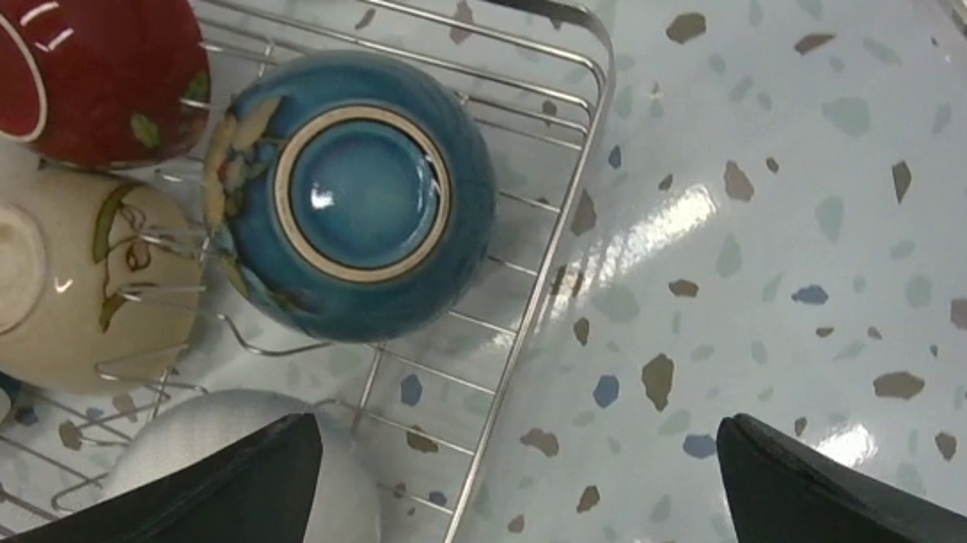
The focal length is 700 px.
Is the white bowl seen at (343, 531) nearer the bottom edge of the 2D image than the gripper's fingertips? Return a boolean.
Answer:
True.
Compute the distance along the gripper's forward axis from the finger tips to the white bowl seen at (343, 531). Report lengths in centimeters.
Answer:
Approx. 4.0 centimeters.
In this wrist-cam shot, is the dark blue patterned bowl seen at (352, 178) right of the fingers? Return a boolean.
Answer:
false
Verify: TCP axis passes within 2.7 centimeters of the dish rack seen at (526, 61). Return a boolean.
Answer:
false
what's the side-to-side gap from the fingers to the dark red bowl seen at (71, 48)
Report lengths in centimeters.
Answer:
Should be 18.0 centimeters left.
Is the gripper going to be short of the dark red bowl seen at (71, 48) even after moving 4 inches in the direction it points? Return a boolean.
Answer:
true
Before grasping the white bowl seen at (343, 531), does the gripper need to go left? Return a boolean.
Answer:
true
